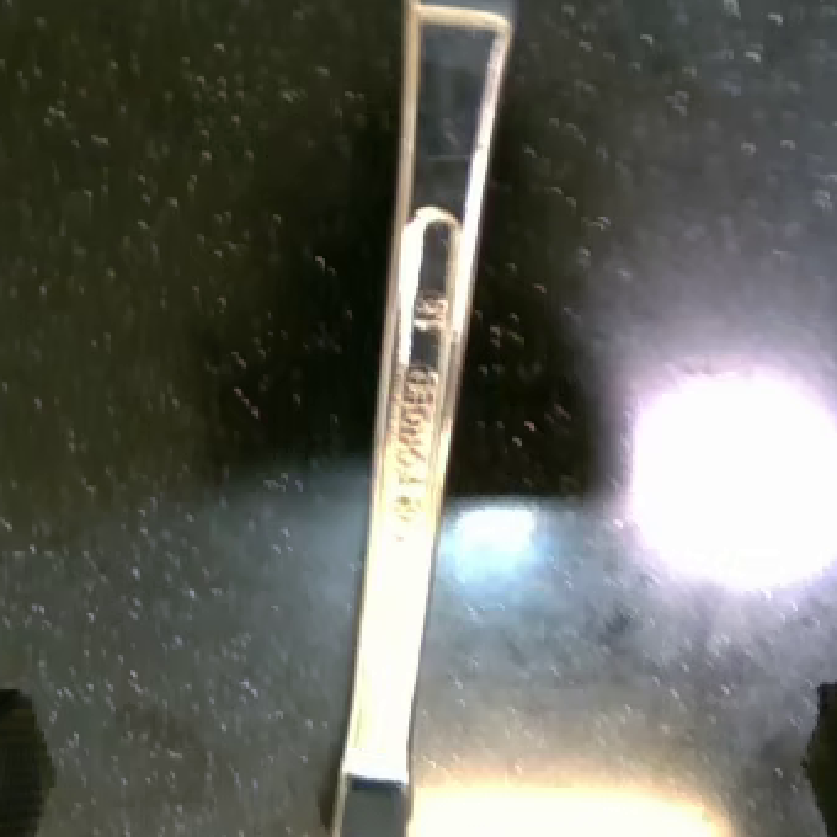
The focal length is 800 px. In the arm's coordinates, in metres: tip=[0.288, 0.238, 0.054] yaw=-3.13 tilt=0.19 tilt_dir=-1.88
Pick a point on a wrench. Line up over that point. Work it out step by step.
Wrench: pixel (422, 419)
Going straight down, the gripper lands at: (412, 575)
Error right in the image ≈ 0.001 m
Error up in the image ≈ 0.029 m
Image right, in the arm's axes = (cos(yaw), sin(yaw)) = (cos(-3.13), sin(-3.13)) = (-1.000, -0.012)
Image up, in the arm's axes = (-sin(yaw), cos(yaw)) = (0.012, -1.000)
Move = error right · image right + error up · image up = 0.001 · (-1.000, -0.012) + 0.029 · (0.012, -1.000) = (-0.001, -0.029) m
Target = tip + move = (0.288, 0.238) + (-0.001, -0.029) = (0.287, 0.209) m
Distance to move = √((-0.001)² + (-0.029)²) = 0.029 m
Already lined up (within 0.02 m)? 0.029 ≥ 0.02, so no
